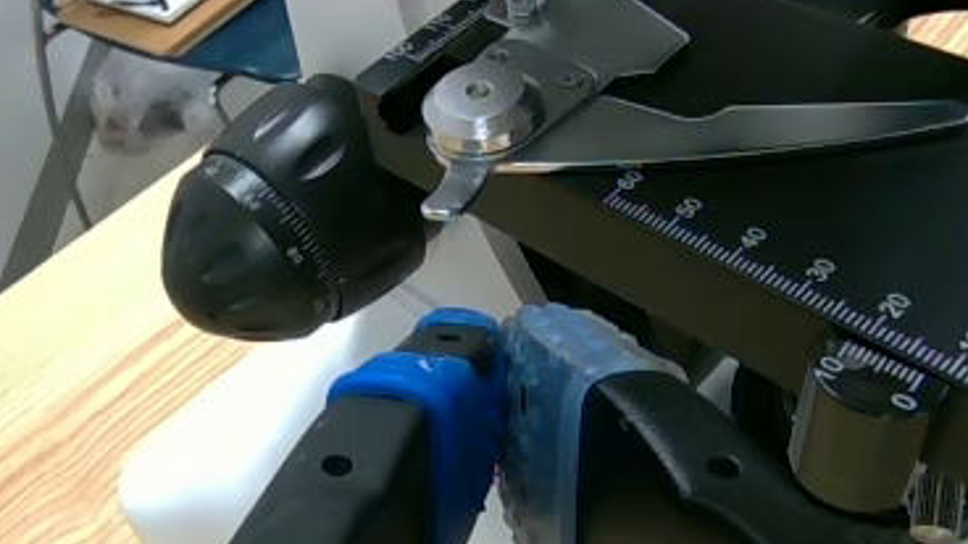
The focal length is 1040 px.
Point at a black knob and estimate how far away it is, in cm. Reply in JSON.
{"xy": [293, 229], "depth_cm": 22.0}
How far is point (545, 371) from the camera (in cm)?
11.9
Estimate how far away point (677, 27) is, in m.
0.16
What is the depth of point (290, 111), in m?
0.22
